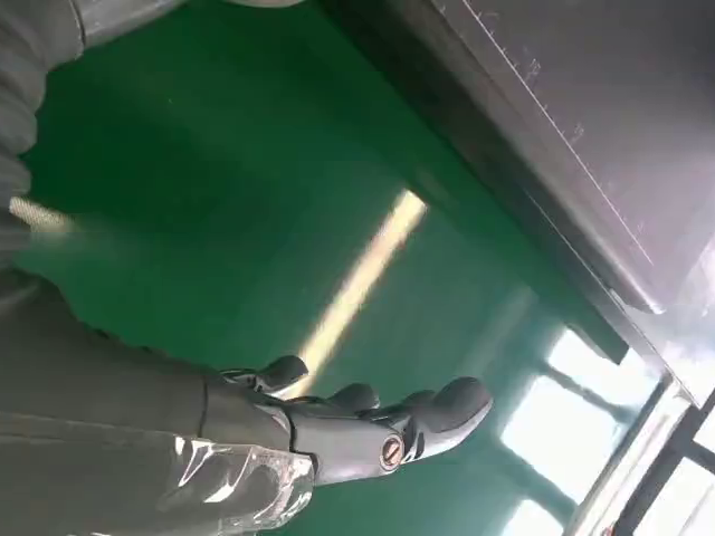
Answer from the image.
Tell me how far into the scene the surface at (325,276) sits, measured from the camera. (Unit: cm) 29.6 centimetres
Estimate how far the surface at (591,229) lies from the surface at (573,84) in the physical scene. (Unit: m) 0.096 metres
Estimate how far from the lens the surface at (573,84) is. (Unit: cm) 24.0 centimetres
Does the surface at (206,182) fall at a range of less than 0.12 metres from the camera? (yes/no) no
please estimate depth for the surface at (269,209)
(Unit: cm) 26.3 centimetres
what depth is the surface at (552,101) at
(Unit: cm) 23.7 centimetres
